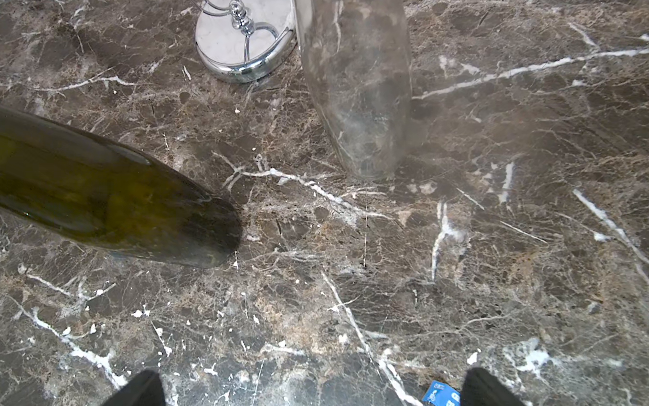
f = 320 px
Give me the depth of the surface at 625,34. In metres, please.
0.320
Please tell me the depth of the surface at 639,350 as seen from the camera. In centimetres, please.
25.9
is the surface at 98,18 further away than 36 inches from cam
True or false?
False
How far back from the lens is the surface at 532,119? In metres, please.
0.319
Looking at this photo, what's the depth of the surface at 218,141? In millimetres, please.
392
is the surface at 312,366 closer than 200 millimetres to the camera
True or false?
False
